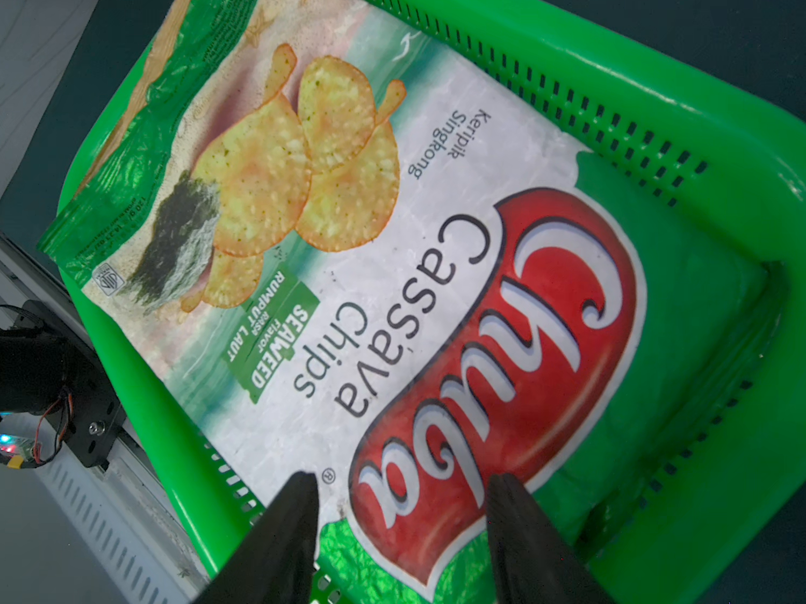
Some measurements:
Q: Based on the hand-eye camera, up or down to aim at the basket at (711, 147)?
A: up
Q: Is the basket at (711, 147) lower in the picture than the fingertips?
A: no
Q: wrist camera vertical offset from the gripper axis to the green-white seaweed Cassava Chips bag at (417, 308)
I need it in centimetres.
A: up by 1.9 cm
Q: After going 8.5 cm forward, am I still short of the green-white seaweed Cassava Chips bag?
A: no
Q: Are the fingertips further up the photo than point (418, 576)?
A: yes
